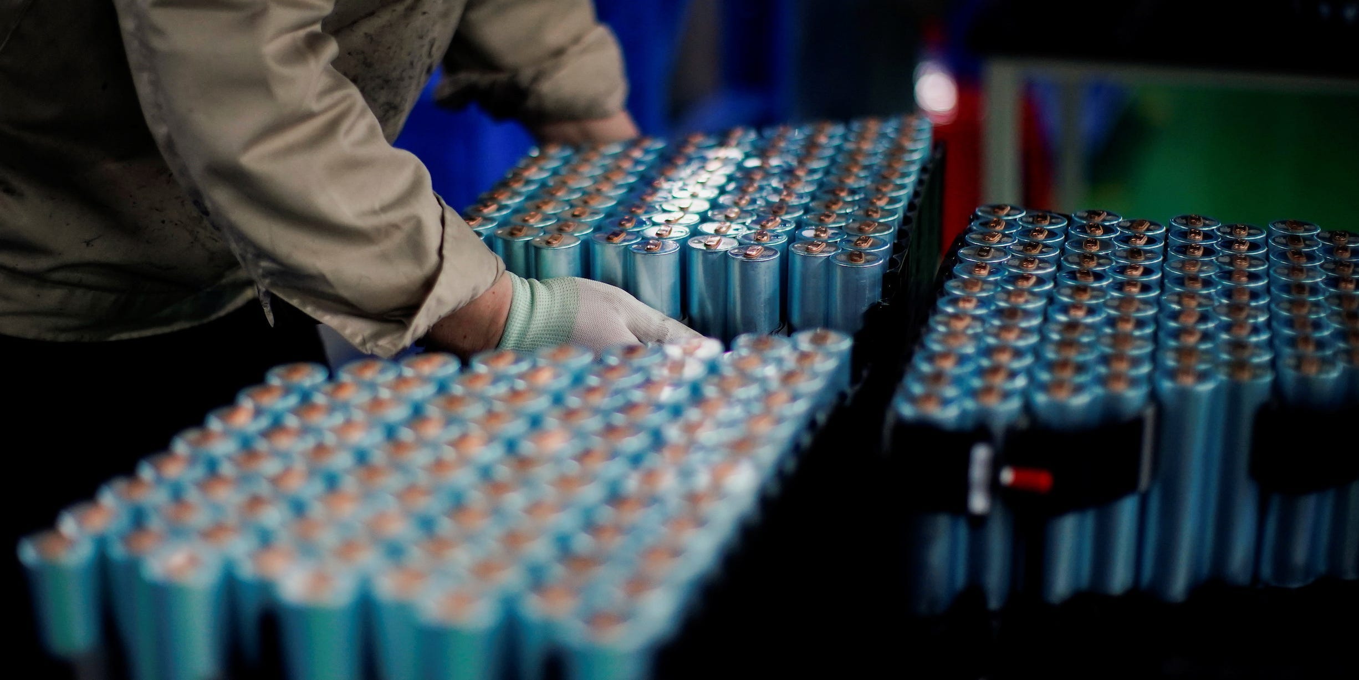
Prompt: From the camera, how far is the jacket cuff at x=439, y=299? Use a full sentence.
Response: The picture puts the jacket cuff at x=439, y=299 at a depth of 1.164 m.

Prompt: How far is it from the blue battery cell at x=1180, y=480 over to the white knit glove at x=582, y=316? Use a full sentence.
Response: Measured in 3D, the distance from the blue battery cell at x=1180, y=480 to the white knit glove at x=582, y=316 is 0.410 m.

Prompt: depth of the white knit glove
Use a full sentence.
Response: Seen from the camera, the white knit glove lies at a depth of 1.208 m.

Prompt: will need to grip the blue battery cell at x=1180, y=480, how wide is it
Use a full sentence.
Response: A grasp on the blue battery cell at x=1180, y=480 requires a jaw opening of about 0.030 m.

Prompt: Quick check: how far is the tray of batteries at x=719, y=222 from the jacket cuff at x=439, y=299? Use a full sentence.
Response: The vector from the tray of batteries at x=719, y=222 to the jacket cuff at x=439, y=299 has a length of 0.225 m.

